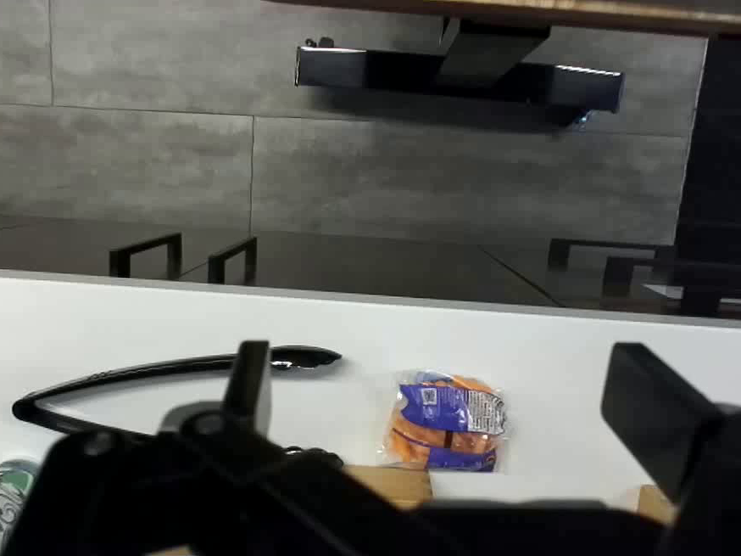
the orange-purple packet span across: 10cm.
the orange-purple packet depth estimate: 54cm.
